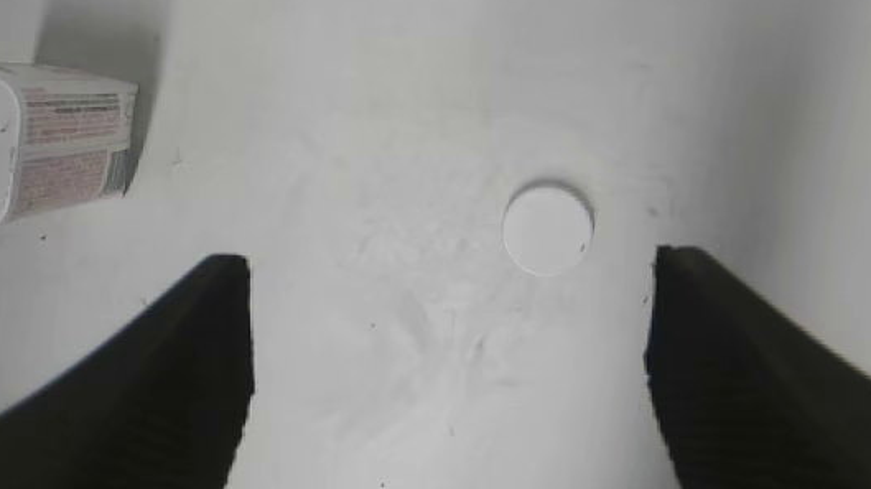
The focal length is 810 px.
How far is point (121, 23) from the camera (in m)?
0.375
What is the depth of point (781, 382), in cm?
8.2
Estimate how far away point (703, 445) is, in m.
0.100
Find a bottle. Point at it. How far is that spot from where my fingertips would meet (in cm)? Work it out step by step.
Where the fingertips would meet: at (452, 312), depth ≈ 12.1 cm
Bottle: at (25, 139), depth ≈ 28.8 cm
Forward = object depth − fingertip depth = 28.8 − 12.1 = 16.7 cm
Right of the fingertips ≈ -15.2 cm
Down from the fingertips ≈ -2.7 cm
Straight-line distance = √(forward² + right² + down²) = √(16.7² + (-15.2)² + (-2.7)²) = 22.7 cm
